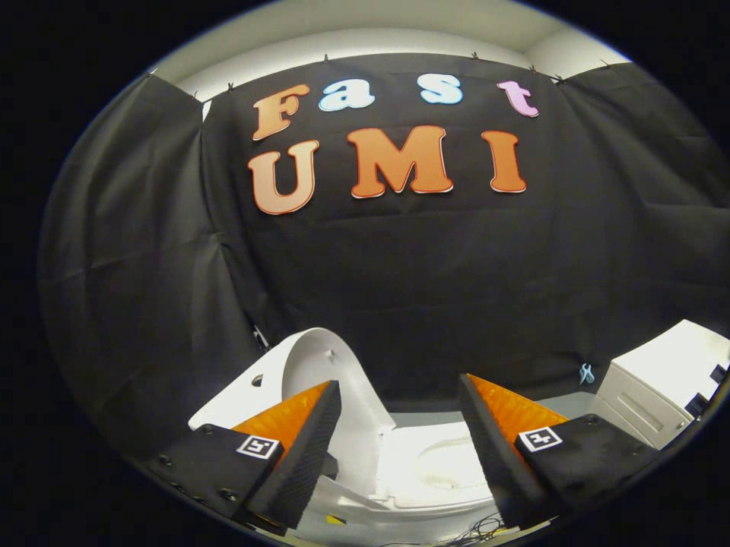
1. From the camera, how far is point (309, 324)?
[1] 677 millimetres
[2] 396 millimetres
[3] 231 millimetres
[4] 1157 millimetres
[4]
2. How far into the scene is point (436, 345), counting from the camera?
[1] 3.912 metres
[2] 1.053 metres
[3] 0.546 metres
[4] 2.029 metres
[2]
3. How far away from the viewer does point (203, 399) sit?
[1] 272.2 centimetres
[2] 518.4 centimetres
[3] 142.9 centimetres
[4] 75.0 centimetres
[4]
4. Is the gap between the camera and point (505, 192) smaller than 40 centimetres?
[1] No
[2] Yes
[1]
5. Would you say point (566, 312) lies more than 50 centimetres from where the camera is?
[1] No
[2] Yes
[2]
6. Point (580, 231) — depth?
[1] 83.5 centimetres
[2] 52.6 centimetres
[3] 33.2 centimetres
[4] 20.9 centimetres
[1]
